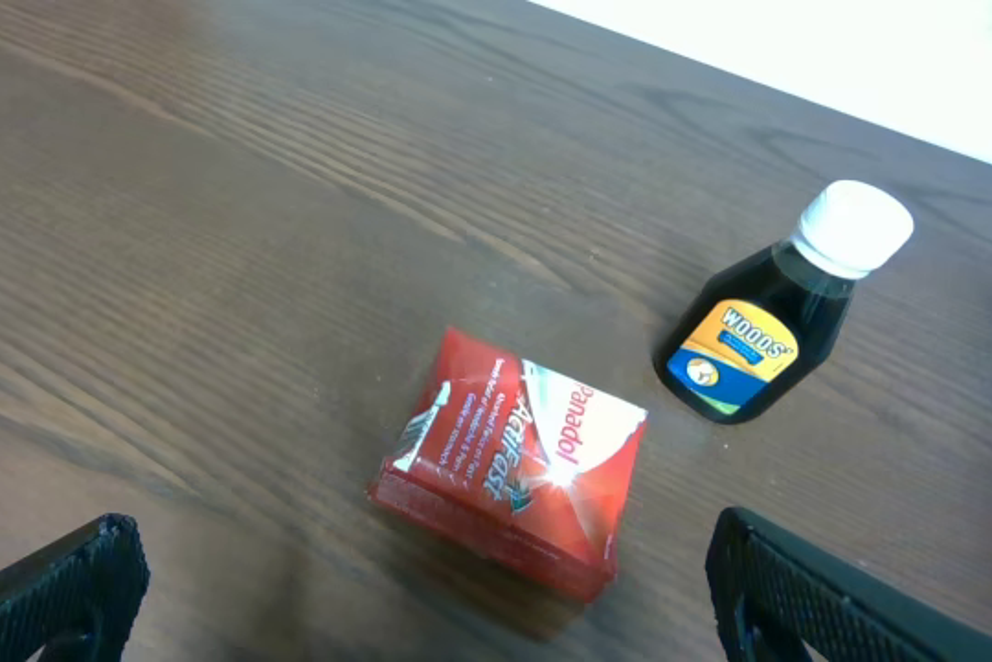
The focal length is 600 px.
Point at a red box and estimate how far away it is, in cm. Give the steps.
Location: (507, 475)
Opposite edges: (416, 413), (622, 510)
Size in pixels = √((622 - 416)² + (510 - 413)²) = 228 px
Physical size ≈ 7.8 cm
Depth = focal length · physical size / size in pixels = 600 · 7.8 / 228 = 20.5 cm
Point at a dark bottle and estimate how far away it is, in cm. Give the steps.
Location: (752, 337)
Opposite edges: (686, 400), (889, 197)
Size in pixels = √((889 - 686)² + (400 - 197)²) = 287 px
Physical size ≈ 10.9 cm
Depth = focal length · physical size / size in pixels = 600 · 10.9 / 287 = 22.8 cm
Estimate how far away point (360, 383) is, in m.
0.256
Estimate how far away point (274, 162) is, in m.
0.340
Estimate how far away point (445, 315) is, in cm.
28.8
